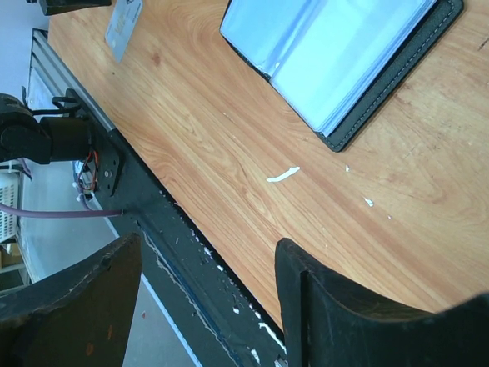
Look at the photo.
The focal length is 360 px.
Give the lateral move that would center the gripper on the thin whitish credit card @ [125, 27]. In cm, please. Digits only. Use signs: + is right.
-11.1

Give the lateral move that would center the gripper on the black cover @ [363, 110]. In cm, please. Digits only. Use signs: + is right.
+9.4

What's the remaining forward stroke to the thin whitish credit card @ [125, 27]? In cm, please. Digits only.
35.2

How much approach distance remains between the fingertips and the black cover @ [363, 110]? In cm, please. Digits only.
10.2

